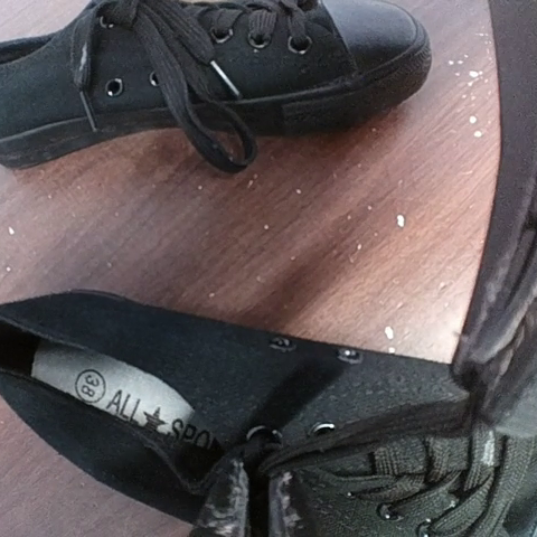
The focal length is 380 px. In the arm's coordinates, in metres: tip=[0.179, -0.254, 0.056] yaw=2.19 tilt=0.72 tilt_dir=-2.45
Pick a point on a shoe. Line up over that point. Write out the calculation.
Shoe: at (263, 66)
Spot straight below the gripper: (258, 475)
Error right in the picture ≈ 0.002 m
Error up in the picture ≈ 0.147 m
Picture right, in the arm's axes = (cos(yaw), sin(yaw)) = (cos(2.19), sin(2.19)) = (-0.580, 0.814)
Picture up, in the arm's axes = (-sin(yaw), cos(yaw)) = (-0.814, -0.580)
Move = error right · picture right + error up · picture up = 0.002 · (-0.580, 0.814) + 0.147 · (-0.814, -0.580) = (-0.121, -0.084) m
Goal = tip + move = (0.179, -0.254) + (-0.121, -0.084) = (0.058, -0.338) m
Distance to move = √((-0.121)² + (-0.084)²) = 0.147 m
Lined up before moving (within 0.02 m)? 0.147 ≥ 0.02, so no
